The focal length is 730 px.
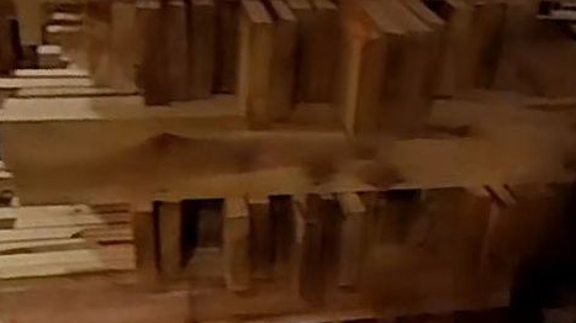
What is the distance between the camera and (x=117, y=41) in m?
0.58

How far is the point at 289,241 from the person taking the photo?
0.64 meters

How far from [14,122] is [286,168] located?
214mm

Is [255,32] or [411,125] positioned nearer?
[255,32]

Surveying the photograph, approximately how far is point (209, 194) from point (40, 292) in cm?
17.3

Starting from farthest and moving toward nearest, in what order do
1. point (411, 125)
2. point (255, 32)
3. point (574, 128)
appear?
1. point (574, 128)
2. point (411, 125)
3. point (255, 32)

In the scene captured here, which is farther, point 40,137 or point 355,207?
point 355,207

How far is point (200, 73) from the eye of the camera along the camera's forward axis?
0.61m

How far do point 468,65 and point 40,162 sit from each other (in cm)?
35.8

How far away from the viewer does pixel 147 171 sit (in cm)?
58.3

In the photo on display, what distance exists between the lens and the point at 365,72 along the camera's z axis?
50.1 centimetres

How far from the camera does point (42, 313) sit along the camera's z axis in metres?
0.64

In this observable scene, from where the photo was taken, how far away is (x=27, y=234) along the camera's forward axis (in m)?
0.68

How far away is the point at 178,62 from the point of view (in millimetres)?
596

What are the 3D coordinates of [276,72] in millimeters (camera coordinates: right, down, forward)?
(-8, -68, 551)

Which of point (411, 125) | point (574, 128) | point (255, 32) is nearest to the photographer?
point (255, 32)

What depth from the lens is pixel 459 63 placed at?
604mm

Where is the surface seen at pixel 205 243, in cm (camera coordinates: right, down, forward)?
(-7.6, 7.6, 67.5)

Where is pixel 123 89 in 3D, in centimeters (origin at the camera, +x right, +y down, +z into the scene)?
(-13.2, -5.8, 58.7)

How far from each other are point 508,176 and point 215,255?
0.898 feet

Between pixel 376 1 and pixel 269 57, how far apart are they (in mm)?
115

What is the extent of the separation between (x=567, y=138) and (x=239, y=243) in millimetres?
308
